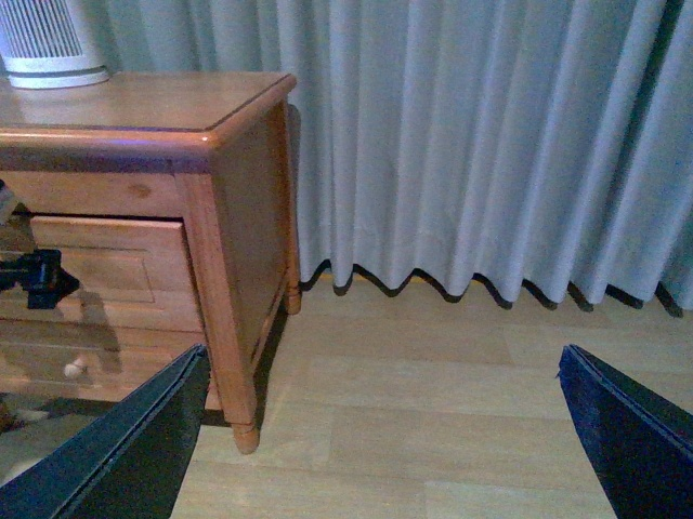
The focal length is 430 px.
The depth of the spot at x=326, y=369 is 0.84 metres.
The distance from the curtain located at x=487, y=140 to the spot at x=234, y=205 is 0.55 metres.
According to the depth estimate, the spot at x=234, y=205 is 0.50 metres from the camera.
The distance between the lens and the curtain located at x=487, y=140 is 0.83 metres.
